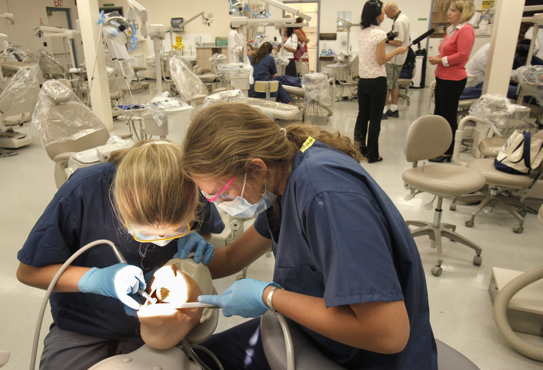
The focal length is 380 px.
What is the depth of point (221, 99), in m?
2.929
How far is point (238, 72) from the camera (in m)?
3.582
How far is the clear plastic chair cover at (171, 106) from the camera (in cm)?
244.7
